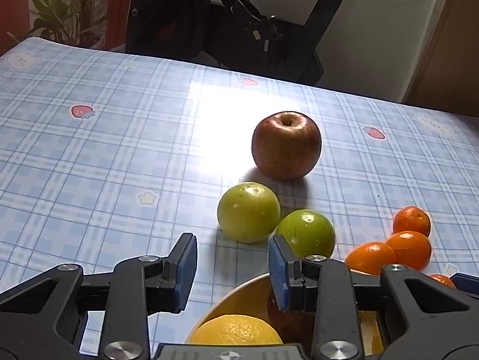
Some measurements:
For the bowl versus the red apple seen at x=286, y=140, the deeper object is the red apple.
As the crow flies, the red apple seen at x=286, y=140 to the bowl seen at x=244, y=300 is 14.3 cm.
From the image, the width of the red apple seen at x=286, y=140 is estimated at 6.2 cm.
